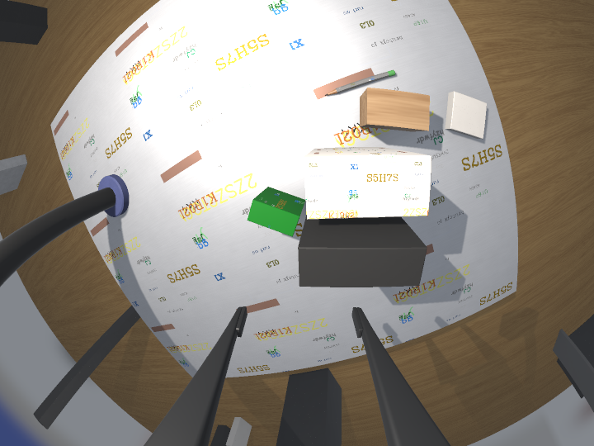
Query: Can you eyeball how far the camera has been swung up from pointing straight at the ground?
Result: ~20 degrees
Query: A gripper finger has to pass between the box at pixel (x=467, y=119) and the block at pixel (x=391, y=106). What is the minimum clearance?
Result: ~2 inches
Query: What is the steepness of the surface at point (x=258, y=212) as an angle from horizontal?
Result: ~0 degrees
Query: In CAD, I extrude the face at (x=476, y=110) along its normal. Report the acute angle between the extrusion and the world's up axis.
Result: ~0 degrees
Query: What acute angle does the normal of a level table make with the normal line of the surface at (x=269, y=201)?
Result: ~89 degrees
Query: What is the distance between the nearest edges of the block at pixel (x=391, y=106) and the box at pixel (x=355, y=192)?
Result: ~1 inch
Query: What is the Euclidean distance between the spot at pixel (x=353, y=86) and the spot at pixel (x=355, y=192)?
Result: ~9 inches
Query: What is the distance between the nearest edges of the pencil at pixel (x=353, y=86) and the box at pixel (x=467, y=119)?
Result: ~4 inches
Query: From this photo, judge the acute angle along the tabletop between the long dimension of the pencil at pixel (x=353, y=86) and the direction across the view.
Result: ~23 degrees
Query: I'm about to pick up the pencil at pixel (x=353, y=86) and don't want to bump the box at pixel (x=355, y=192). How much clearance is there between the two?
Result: ~3 inches
